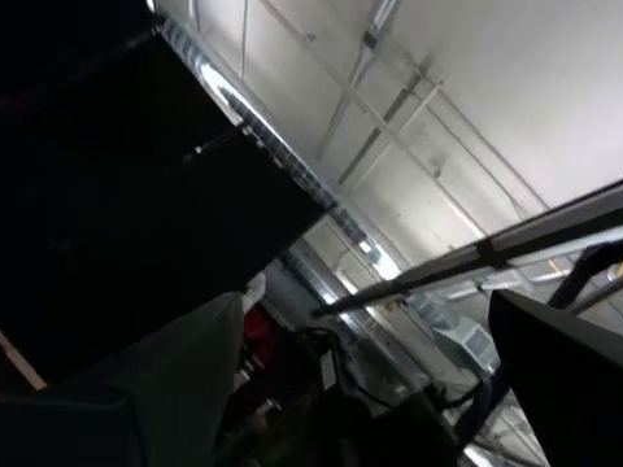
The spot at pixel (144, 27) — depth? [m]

1.78 m

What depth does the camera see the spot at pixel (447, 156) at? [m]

3.03 m

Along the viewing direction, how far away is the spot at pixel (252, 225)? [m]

1.59 m

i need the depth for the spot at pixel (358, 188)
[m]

4.26 m

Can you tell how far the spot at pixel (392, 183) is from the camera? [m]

3.77 m

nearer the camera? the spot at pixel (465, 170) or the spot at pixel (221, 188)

the spot at pixel (221, 188)

